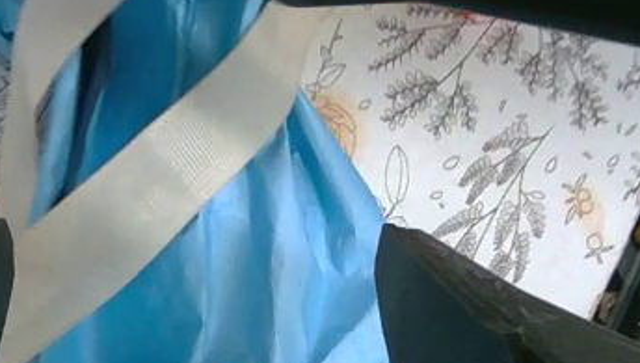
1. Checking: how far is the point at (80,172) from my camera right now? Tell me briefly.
The point at (80,172) sits about 18.8 centimetres away.
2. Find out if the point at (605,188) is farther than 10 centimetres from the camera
yes
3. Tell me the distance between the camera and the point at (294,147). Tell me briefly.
Around 22.8 centimetres.
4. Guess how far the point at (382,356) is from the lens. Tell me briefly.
That's 22.8 centimetres.
